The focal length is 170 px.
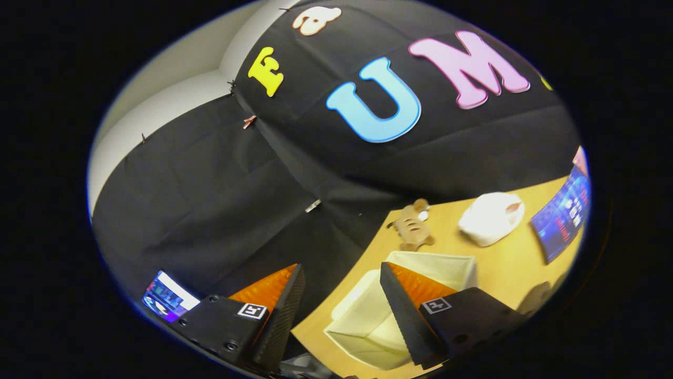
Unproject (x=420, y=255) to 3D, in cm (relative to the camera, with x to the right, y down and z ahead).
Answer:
(16.5, 13.9, 31.1)

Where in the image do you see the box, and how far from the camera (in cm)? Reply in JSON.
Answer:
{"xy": [373, 312], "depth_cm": 29.9}

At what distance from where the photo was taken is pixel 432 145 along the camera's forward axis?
534 millimetres

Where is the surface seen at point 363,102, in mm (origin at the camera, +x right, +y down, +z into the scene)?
(86, -412, 570)

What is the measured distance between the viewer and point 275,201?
37.91 inches

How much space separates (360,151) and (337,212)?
480 millimetres

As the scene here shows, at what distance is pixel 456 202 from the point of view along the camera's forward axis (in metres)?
0.55

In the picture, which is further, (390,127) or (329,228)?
(329,228)

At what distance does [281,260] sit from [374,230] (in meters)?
0.60

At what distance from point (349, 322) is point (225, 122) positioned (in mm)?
1406

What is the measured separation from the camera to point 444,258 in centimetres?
26.4

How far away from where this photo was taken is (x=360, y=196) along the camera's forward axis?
37.48 inches

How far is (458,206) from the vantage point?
1.736 ft

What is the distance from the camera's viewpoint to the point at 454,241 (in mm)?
425

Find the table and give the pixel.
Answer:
[505,268]

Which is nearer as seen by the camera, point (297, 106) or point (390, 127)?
point (390, 127)

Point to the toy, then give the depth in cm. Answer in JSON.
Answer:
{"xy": [414, 226], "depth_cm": 54.3}

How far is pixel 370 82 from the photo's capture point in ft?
1.59

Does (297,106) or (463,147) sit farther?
(297,106)

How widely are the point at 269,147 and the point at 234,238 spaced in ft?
2.29
